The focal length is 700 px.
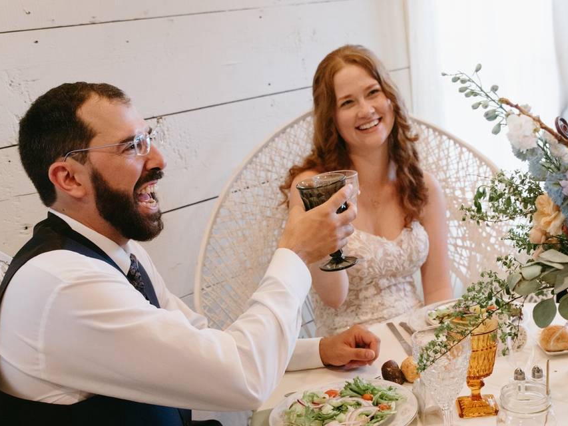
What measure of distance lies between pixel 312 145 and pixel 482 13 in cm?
116

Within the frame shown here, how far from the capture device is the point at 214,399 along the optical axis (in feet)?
4.30

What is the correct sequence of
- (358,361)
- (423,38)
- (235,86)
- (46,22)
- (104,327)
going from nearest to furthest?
(104,327) < (358,361) < (46,22) < (235,86) < (423,38)

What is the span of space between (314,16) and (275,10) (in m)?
0.21

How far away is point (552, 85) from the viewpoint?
3138mm

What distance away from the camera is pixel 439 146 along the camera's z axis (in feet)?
8.27

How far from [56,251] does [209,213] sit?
3.88ft

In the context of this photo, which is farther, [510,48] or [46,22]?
[510,48]

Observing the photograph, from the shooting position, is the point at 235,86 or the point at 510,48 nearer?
the point at 235,86

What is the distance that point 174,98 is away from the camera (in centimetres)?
242

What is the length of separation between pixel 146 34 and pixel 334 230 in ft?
3.93

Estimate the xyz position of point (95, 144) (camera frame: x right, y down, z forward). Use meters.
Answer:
(-0.41, -0.15, 1.52)

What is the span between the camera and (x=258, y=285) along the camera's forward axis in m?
2.35

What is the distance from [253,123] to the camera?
2.64 m

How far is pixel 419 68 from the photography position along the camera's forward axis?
3.11 meters

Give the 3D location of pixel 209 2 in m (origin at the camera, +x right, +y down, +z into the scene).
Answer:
(-0.27, -0.76, 2.50)

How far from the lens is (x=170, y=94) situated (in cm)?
241

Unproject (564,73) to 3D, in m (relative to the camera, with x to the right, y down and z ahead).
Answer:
(1.27, -0.63, 3.13)

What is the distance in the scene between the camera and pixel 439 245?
7.96ft

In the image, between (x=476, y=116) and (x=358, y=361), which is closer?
(x=358, y=361)

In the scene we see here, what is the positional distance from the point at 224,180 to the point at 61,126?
3.57 feet

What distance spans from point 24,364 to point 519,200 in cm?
95

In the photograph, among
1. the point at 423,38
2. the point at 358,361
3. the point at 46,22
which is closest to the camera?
the point at 358,361
